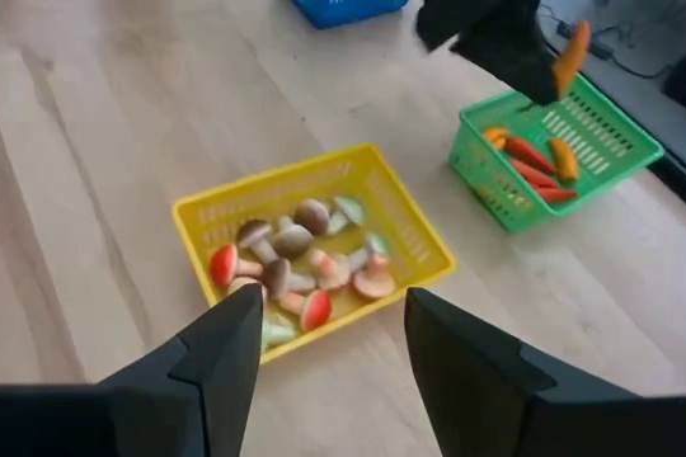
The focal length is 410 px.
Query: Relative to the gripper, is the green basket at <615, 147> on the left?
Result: No
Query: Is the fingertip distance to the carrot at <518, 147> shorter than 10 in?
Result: No
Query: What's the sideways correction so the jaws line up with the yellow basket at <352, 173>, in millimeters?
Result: Right 29 mm
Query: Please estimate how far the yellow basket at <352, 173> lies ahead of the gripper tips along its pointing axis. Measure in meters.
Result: 0.212 m
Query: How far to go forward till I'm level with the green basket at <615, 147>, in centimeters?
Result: 28.0 cm
